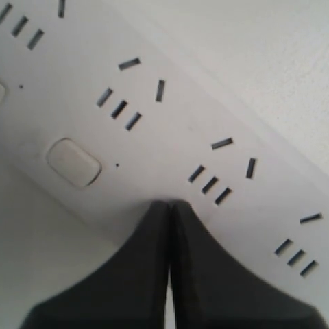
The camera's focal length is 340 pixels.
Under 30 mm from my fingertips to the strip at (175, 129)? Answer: no
